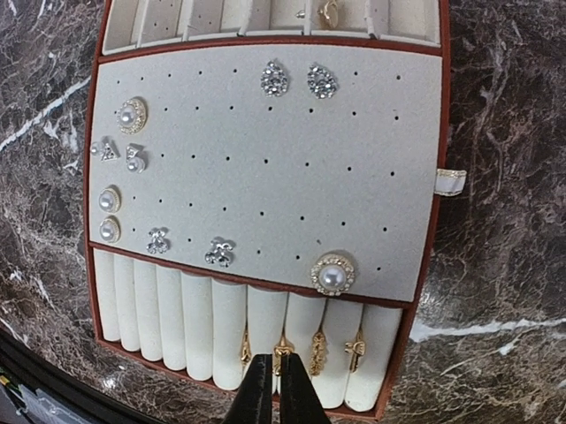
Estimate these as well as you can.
[request] how far is the brown jewelry box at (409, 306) in front of gripper along the direction its pointing
Use cm.
[reply] 1.3 centimeters
[request] So is the silvery stud at (321, 81) left of the fingers, or right of them?
[reply] right
[request] How much should the hand move in the plane at right angles to the fingers to point right at the brown jewelry box, in cm?
[reply] 4.9 centimeters right, 1.3 centimeters up
[request] Looking at the wrist camera feed, what's the up/down separation between the silvery stud at (321, 81) and the gripper's pointing line, in cm?
[reply] 8.6 centimeters up
